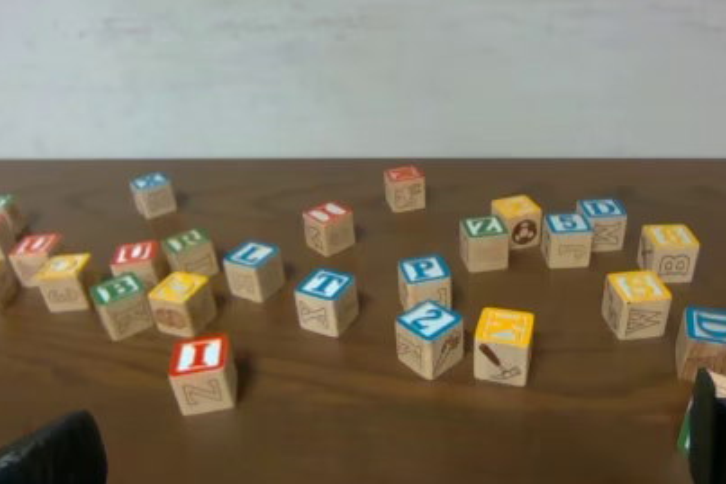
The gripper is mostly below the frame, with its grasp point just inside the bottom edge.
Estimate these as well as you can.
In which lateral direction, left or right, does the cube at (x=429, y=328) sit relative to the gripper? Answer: Right, judging by the image.
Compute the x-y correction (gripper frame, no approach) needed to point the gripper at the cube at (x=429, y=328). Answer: It's 2.1 centimetres to the right and 10.9 centimetres down.
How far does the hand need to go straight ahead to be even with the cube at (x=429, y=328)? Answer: 21.3 centimetres.
